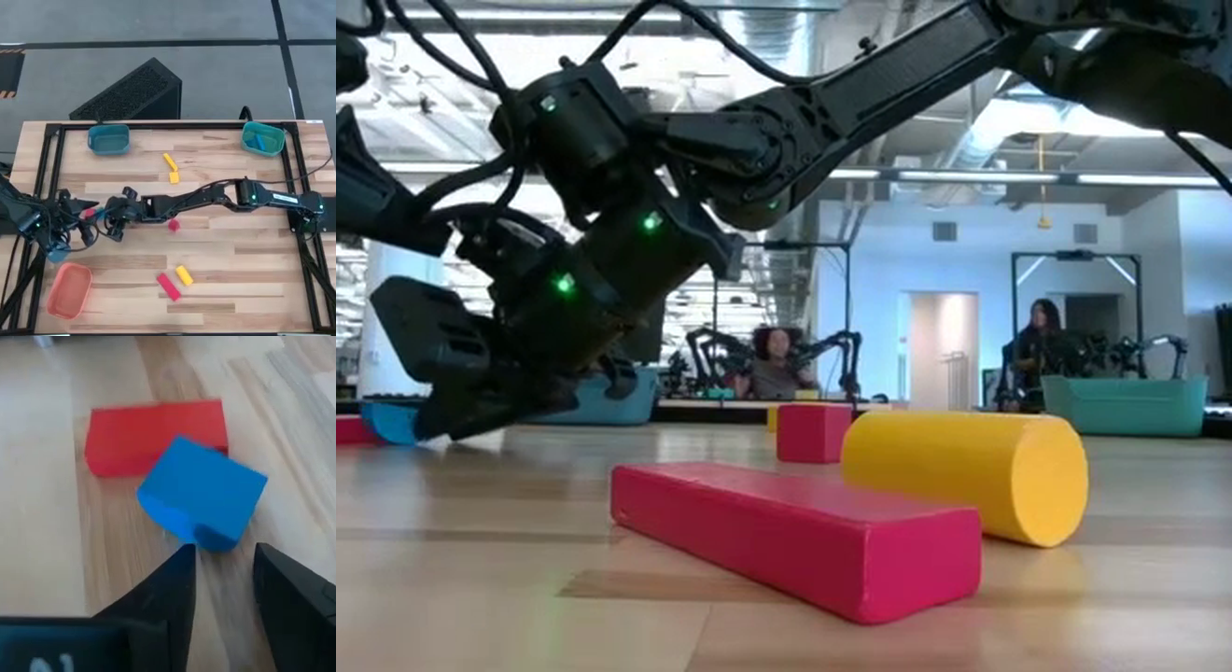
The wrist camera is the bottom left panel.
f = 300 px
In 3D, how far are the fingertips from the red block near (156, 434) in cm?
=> Roughly 5.1 cm.
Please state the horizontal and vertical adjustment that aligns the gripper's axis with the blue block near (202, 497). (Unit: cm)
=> 0.9 cm left, 2.8 cm up.
